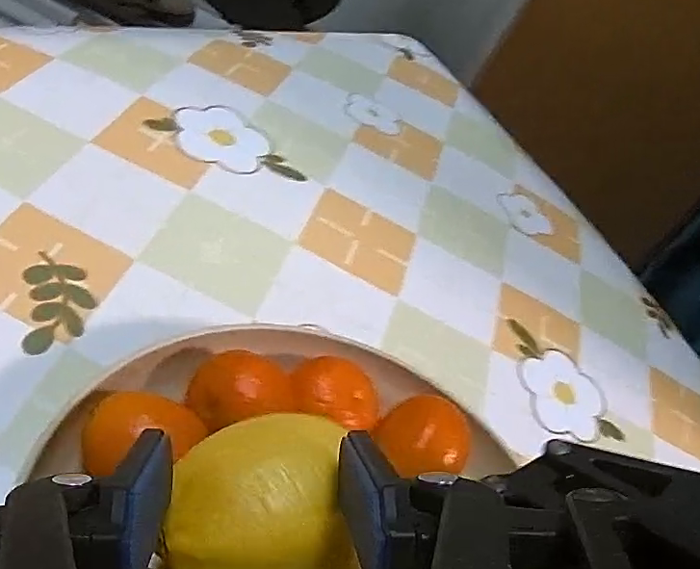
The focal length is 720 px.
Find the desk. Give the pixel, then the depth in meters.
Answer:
[93,167], 0.314 meters

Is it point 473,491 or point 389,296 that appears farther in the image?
point 389,296

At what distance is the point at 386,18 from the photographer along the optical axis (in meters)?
1.37

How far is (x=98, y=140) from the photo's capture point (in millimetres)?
327

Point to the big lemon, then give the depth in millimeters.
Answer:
(267,509), 142 millimeters

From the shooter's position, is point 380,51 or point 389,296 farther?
point 380,51

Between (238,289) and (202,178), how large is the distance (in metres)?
0.07

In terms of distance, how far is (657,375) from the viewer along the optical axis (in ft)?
1.34

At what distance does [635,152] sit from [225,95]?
0.57 meters

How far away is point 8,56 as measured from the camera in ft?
1.12

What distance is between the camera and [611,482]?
0.20m

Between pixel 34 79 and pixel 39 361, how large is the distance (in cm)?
17.5

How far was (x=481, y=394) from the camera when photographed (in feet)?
1.08

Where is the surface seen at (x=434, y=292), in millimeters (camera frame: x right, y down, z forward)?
(43, 4, 363)

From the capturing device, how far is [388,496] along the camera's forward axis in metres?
0.12

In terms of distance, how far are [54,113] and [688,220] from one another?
0.76 m

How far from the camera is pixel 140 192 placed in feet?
1.04

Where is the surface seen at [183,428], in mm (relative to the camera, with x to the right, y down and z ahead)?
(-48, 43, 205)

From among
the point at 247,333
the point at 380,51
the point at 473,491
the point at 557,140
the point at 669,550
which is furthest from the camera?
the point at 557,140
